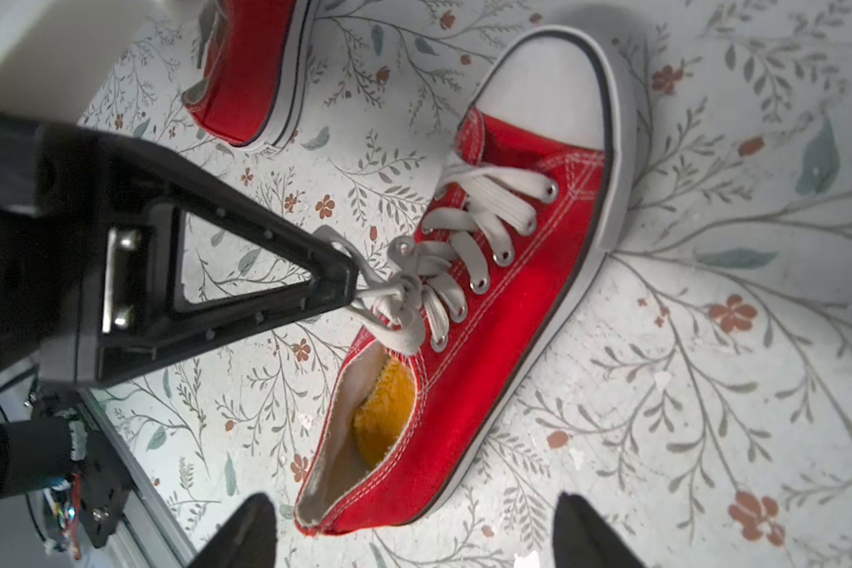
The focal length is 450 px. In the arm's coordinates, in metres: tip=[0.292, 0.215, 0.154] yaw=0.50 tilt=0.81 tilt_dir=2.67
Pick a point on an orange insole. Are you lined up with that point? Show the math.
Orange insole: pixel (385, 408)
Spot straight below the gripper: (570, 427)
Gap right in the picture ~ -0.082 m
Gap up in the picture ~ 0.007 m
Picture right, in the arm's axes = (cos(yaw), sin(yaw)) = (cos(0.50), sin(0.50)) = (0.878, 0.479)
Picture up, in the arm's axes = (-sin(yaw), cos(yaw)) = (-0.479, 0.878)
Move = gap right * picture right + gap up * picture up = -0.082 * (0.878, 0.479) + 0.007 * (-0.479, 0.878) = (-0.075, -0.033) m
Target = tip + move = (0.292, 0.215) + (-0.075, -0.033) = (0.217, 0.182) m
Distance to move = sqrt((-0.075)**2 + (-0.033)**2) = 0.082 m
Lined up (within 0.02 m)? 0.082 >= 0.02, so no
